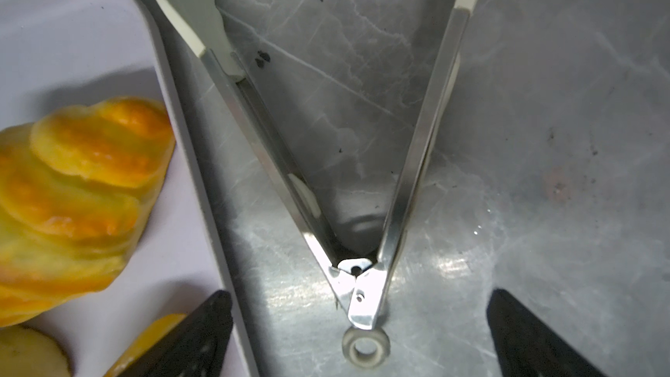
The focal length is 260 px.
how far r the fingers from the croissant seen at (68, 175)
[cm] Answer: 12.5 centimetres
